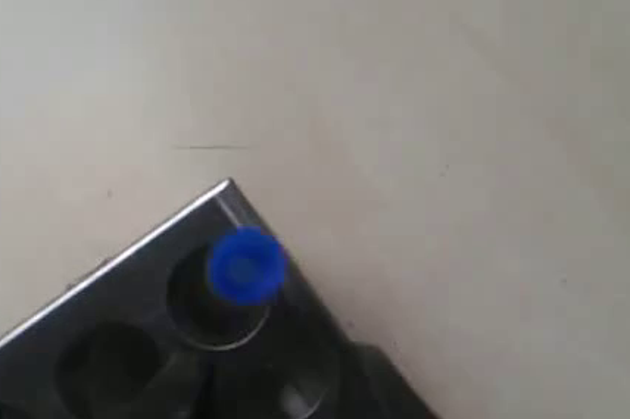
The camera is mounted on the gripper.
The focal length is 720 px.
Work out where to send the fingers, relative to themselves, to reach the blue cap at column 246, row 271. [centimetres] Tell me briefly.
0.6 centimeters to the left, 1.4 centimeters up and 2.0 centimeters forward.
